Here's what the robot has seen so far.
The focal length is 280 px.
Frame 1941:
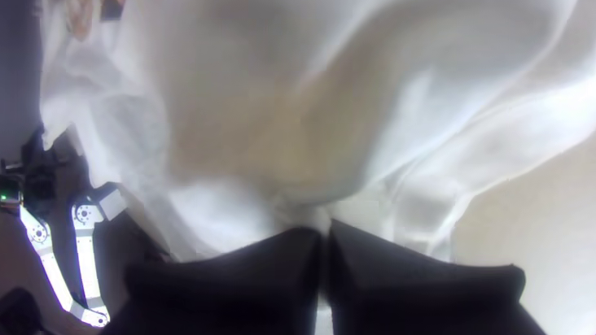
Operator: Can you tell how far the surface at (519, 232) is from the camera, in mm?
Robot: 104
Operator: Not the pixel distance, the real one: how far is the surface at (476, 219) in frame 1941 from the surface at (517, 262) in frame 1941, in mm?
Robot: 44
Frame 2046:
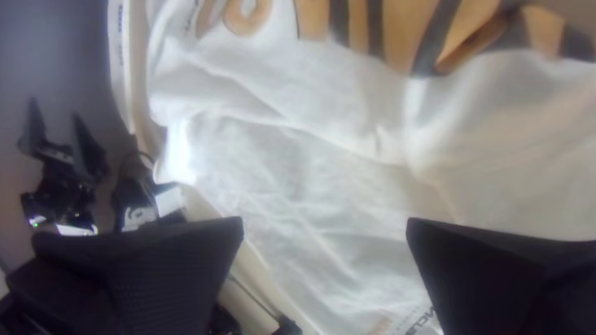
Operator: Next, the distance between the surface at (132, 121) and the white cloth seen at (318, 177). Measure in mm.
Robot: 661
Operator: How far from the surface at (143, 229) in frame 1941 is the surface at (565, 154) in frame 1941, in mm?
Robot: 682
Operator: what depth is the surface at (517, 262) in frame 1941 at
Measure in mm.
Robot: 112
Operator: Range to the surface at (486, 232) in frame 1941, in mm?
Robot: 115
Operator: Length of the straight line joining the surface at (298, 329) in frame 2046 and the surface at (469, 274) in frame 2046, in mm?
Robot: 406
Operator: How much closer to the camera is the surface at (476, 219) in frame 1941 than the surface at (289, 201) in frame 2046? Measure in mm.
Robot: 130
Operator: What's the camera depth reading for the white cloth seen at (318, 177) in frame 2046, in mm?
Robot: 213
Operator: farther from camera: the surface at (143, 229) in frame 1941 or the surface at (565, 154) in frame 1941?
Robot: surface at (143, 229) in frame 1941
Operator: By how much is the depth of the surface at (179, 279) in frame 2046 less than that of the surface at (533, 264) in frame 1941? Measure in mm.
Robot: 36
